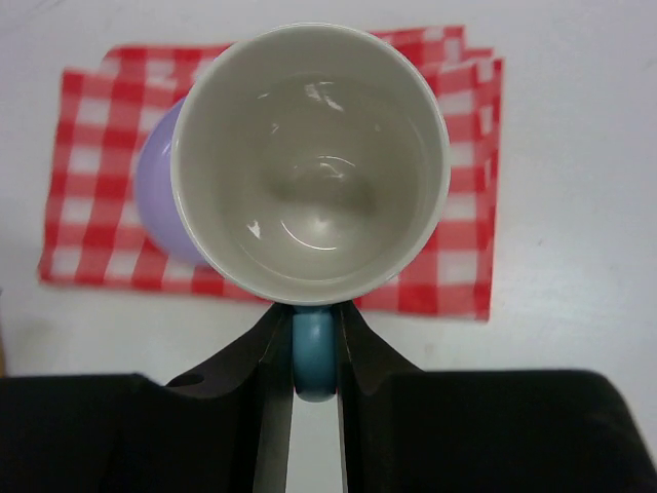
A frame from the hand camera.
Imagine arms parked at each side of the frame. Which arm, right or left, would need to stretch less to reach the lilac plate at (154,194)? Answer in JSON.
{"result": "left"}

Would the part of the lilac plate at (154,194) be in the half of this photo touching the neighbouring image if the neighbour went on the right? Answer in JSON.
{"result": "no"}

